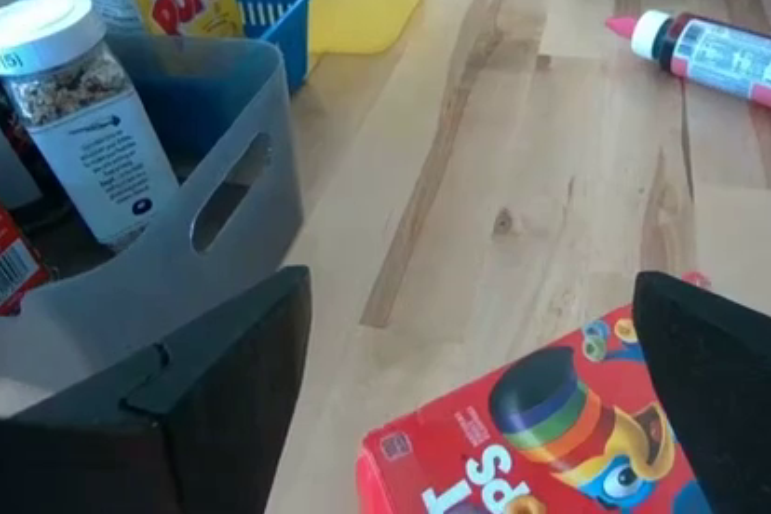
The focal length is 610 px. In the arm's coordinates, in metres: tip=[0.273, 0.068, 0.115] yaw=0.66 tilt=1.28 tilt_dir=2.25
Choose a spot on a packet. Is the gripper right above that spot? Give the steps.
Packet: pixel (552, 434)
Spot straight below the gripper: (484, 493)
Error right in the image ≈ 0.020 m
Error up in the image ≈ 0.014 m
Image right, in the arm's axes = (cos(yaw), sin(yaw)) = (cos(0.66), sin(0.66)) = (0.790, 0.613)
Image up, in the arm's axes = (-sin(yaw), cos(yaw)) = (-0.613, 0.790)
Move = error right × image right + error up × image up = 0.020 × (0.790, 0.613) + 0.014 × (-0.613, 0.790) = (0.007, 0.023) m
Goal = tip + move = (0.273, 0.068) + (0.007, 0.023) = (0.280, 0.091) m
Distance to move = √(0.007² + 0.023²) = 0.024 m
Lined up (within 0.02 m)? 0.024 ≥ 0.02, so no
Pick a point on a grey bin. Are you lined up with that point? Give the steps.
Grey bin: pixel (97, 311)
Spot straight below the gripper: (484, 493)
Error right in the image ≈ -0.109 m
Error up in the image ≈ 0.043 m
Image right, in the arm's axes = (cos(yaw), sin(yaw)) = (cos(0.66), sin(0.66)) = (0.790, 0.613)
Image up, in the arm's axes = (-sin(yaw), cos(yaw)) = (-0.613, 0.790)
Move = error right × image right + error up × image up = -0.109 × (0.790, 0.613) + 0.043 × (-0.613, 0.790) = (-0.112, -0.033) m
Goal = tip + move = (0.273, 0.068) + (-0.112, -0.033) = (0.161, 0.035) m
Distance to move = √((-0.112)² + (-0.033)²) = 0.117 m
Lined up (within 0.02 m)? 0.117 ≥ 0.02, so no
